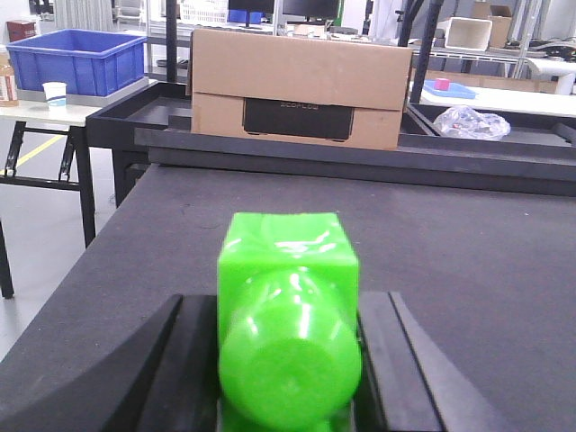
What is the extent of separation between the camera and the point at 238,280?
0.094 metres

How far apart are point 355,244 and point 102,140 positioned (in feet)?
3.074

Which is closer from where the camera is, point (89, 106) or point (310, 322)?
point (310, 322)

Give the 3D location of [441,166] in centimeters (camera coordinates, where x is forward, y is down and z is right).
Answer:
(98.8, -6.4, 36.3)

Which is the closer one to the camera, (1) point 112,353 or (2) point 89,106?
(1) point 112,353

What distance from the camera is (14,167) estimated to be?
4.799 ft

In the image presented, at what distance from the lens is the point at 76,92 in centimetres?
148.3

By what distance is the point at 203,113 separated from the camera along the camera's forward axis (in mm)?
963

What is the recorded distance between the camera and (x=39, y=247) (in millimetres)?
1914

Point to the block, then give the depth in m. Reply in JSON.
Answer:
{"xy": [286, 256], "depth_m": 0.095}

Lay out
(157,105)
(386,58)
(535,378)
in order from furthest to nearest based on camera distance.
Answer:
(157,105)
(386,58)
(535,378)

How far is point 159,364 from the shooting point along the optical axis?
0.085 m

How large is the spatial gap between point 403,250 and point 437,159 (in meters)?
0.324

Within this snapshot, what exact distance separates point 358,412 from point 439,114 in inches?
75.92

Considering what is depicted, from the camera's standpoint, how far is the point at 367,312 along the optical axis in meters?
0.098

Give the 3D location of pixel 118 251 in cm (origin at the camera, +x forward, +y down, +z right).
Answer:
(67.6, 8.5, -24.1)

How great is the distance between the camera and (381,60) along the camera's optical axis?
0.930 m

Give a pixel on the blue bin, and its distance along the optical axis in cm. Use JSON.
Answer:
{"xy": [73, 71], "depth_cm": 145.1}

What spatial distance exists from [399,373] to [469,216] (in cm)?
87.9
